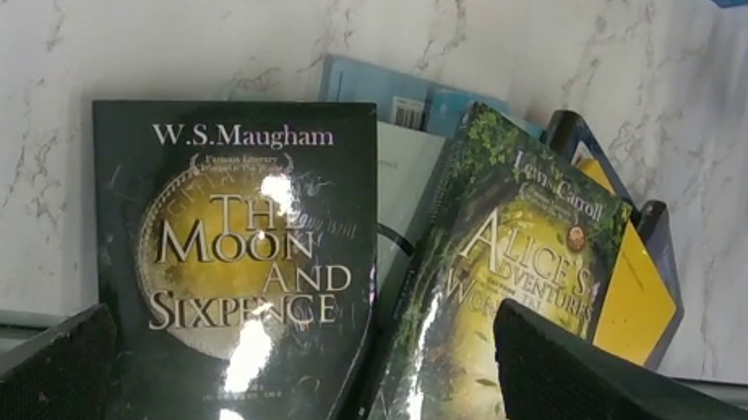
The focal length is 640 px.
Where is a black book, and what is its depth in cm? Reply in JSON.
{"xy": [237, 206], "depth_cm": 33.9}
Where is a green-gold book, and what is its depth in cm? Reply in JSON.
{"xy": [529, 231], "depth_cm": 37.9}
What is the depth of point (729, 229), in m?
0.639
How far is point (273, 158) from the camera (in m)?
0.341
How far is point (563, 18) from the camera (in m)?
0.488
